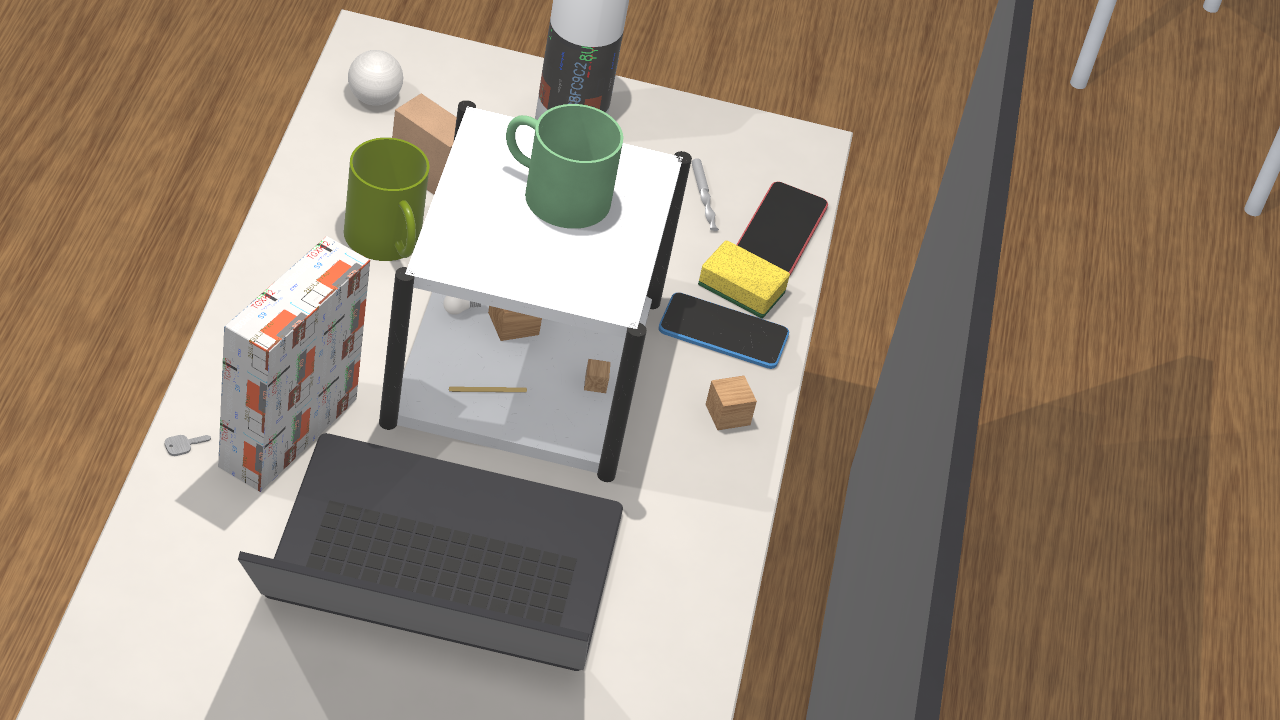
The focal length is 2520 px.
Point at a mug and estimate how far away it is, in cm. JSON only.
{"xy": [570, 164], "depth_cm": 256.3}
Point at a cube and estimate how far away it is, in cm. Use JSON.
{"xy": [731, 402], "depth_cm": 274.7}
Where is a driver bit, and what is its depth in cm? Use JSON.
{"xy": [488, 389], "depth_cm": 273.2}
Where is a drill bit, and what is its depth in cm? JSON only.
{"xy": [704, 192], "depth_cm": 302.4}
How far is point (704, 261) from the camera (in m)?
2.953
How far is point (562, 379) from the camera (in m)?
2.765
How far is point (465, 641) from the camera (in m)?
2.501
